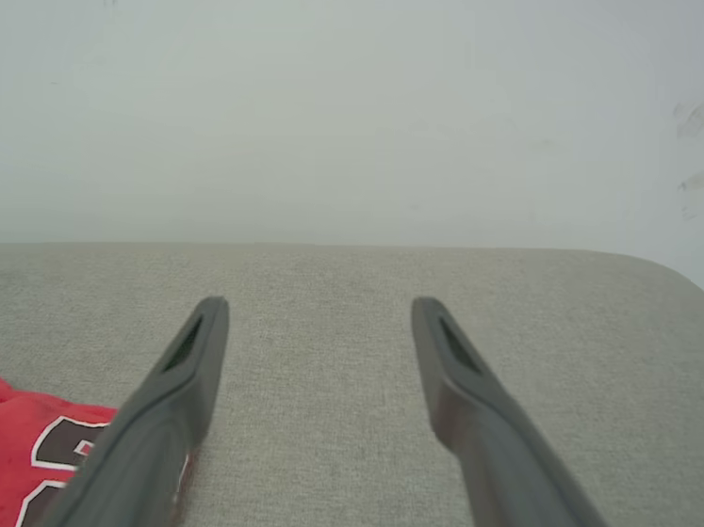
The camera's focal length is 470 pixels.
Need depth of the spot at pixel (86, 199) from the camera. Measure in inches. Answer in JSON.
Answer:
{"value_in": 26.5}
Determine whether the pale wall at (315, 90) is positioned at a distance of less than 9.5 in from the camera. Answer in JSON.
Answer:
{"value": false}
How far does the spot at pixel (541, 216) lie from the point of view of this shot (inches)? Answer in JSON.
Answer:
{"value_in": 26.5}
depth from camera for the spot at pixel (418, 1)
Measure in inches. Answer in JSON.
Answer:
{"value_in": 21.5}
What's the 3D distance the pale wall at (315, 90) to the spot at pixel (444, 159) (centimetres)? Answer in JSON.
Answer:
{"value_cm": 19.2}
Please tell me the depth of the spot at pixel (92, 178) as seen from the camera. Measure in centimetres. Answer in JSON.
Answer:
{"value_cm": 65.9}
